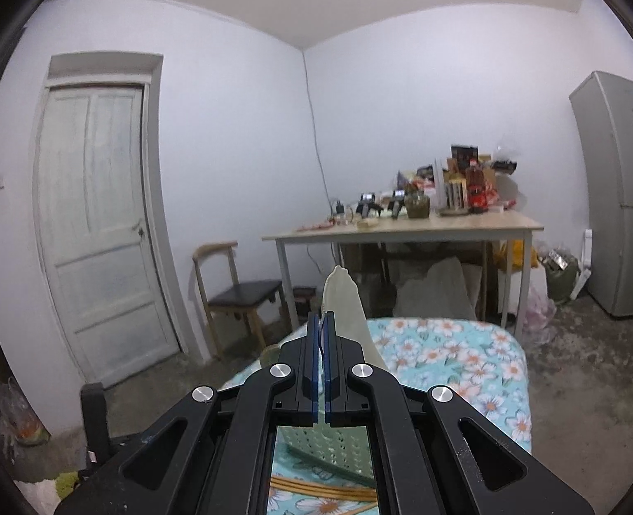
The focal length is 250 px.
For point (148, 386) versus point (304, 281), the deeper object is point (304, 281).
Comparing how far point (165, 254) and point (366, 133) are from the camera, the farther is point (366, 133).
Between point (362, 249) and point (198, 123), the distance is 1.49 m.
